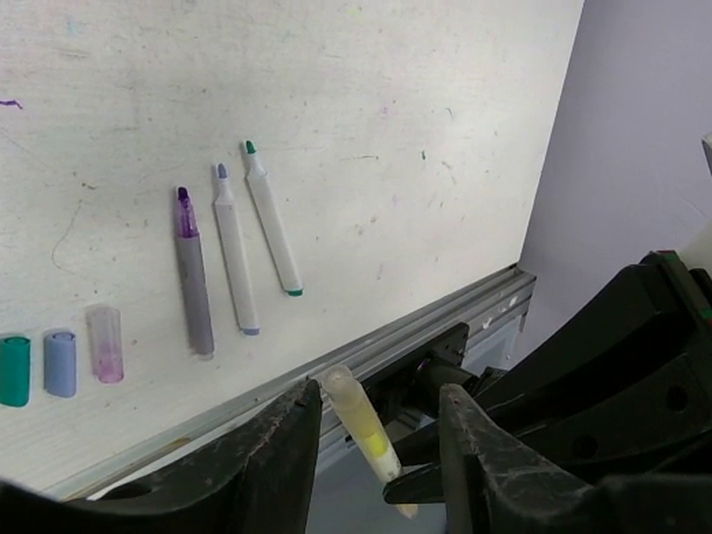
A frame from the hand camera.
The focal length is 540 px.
(1) Which direction and how far sideways to align the fingertips with the purple pen near (191, 259)? Answer in a sentence.
Solution: The TCP must translate sideways to align with the purple pen near (191, 259), by 10.7cm to the left.
(2) the green cap near (11, 349) less than 9cm from the end effector fingertips
Solution: Nope.
(3) What distance along the pointing axis separates the jaws from the purple pen near (191, 259)? Answer in a sentence.
Solution: The approach-axis offset between the TCP and the purple pen near (191, 259) is 13.1cm.
